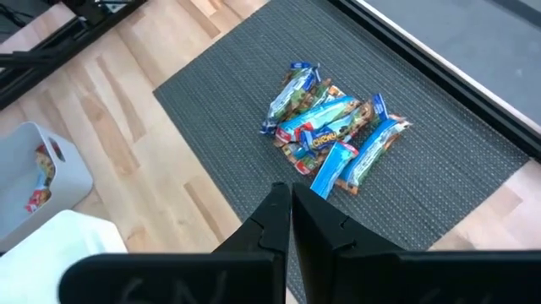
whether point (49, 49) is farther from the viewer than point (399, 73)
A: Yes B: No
A: Yes
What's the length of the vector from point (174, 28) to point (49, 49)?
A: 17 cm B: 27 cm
B: 27 cm
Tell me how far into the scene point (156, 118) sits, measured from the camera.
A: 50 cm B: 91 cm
A: 50 cm
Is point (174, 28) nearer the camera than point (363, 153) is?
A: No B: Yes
A: No
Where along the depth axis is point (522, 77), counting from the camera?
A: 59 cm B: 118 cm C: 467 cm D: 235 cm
B: 118 cm
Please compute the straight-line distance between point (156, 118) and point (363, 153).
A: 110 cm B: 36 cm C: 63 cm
B: 36 cm
